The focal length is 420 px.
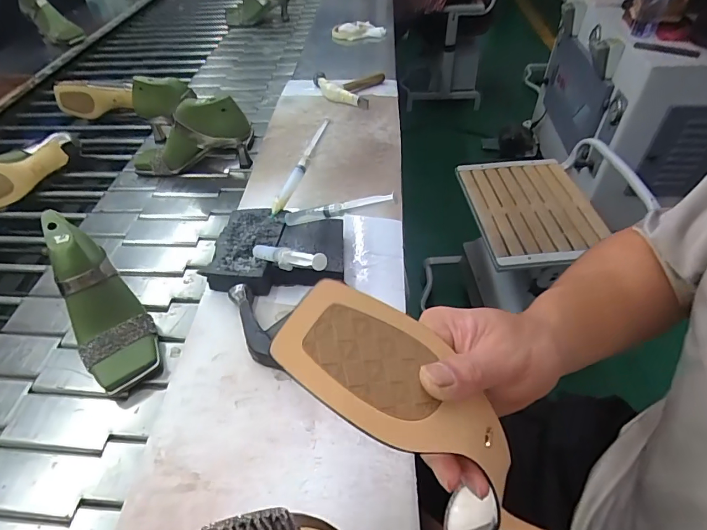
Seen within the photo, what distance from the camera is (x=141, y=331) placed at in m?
0.521

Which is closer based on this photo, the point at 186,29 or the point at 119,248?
the point at 119,248

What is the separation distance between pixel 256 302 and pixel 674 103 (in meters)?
1.325

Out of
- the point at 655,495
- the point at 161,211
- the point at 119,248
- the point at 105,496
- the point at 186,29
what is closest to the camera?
the point at 655,495

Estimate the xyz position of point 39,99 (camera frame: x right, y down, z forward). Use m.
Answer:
(-0.827, -0.435, 1.073)

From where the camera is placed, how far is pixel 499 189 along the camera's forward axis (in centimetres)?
108.1

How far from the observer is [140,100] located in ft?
2.711

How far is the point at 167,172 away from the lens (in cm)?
79.2

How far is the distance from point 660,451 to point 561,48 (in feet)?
5.793

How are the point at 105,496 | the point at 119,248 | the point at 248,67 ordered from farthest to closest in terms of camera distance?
the point at 248,67, the point at 119,248, the point at 105,496

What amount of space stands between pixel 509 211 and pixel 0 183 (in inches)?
41.32

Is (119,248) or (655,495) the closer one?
(655,495)

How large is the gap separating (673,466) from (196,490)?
0.358m

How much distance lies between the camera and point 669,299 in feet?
1.258

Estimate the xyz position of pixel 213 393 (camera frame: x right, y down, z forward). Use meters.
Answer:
(-0.144, 0.132, 0.429)

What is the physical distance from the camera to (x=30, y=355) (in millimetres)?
528

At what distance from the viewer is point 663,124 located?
4.048 ft

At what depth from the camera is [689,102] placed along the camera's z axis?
1.200m

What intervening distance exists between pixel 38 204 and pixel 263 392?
0.665 meters

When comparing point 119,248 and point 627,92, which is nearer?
point 119,248

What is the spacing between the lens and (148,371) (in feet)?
1.628

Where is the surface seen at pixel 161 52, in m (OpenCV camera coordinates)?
(-0.626, -0.691, 1.341)

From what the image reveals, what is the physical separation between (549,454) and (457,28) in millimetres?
2054
